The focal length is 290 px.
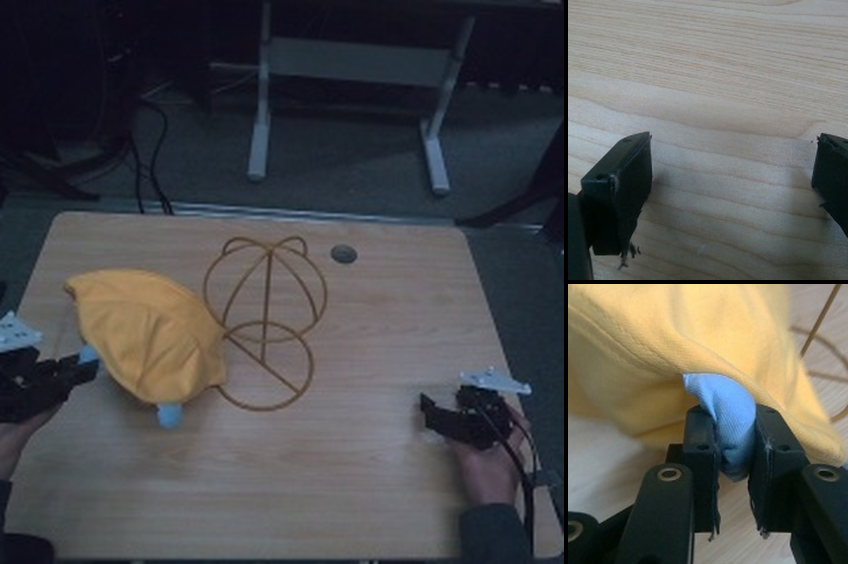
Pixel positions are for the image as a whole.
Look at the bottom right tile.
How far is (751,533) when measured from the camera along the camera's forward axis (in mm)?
239

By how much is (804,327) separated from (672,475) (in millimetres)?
385

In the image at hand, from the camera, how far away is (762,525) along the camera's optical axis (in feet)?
0.280

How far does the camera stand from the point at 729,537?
0.236m

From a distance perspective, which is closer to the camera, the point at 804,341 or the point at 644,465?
the point at 644,465

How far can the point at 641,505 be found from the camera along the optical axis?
61mm

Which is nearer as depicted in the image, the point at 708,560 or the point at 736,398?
the point at 736,398

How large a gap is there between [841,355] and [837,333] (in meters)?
0.045

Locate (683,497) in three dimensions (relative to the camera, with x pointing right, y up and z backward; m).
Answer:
(-0.005, -0.016, -0.064)

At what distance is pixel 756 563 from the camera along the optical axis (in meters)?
0.228

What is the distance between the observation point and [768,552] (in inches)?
9.20

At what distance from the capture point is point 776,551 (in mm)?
235

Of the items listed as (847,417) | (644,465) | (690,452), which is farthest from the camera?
(847,417)

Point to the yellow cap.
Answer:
(674, 345)

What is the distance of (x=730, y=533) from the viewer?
23.7cm

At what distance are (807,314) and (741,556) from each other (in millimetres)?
344

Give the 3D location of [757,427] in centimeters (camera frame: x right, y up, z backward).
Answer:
(1.6, -0.1, -9.2)

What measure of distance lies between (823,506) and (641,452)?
21.9cm
